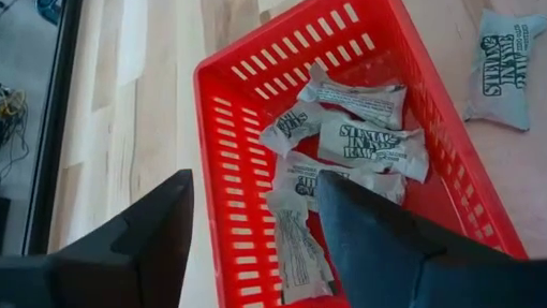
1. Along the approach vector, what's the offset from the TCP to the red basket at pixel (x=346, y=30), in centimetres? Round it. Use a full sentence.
Along the tool axis, the red basket at pixel (x=346, y=30) sits beyond the tool tip by 9 cm.
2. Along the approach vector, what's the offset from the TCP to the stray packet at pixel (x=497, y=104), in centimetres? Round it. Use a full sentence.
Along the tool axis, the stray packet at pixel (x=497, y=104) sits beyond the tool tip by 5 cm.
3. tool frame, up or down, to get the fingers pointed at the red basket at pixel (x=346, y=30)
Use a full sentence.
For pointing at the red basket at pixel (x=346, y=30), the required vertical shift in the end effector's frame is up.
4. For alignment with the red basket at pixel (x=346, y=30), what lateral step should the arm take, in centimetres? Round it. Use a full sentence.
Measured sideways from the fingers, the position of the red basket at pixel (x=346, y=30) is 5 cm right.
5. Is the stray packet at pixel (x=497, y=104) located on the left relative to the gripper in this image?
no
